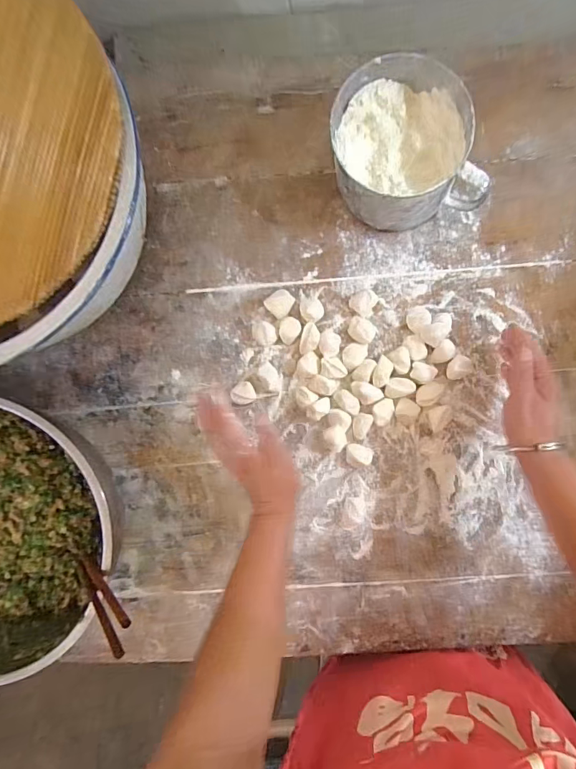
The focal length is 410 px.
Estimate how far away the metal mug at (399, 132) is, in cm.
46.0
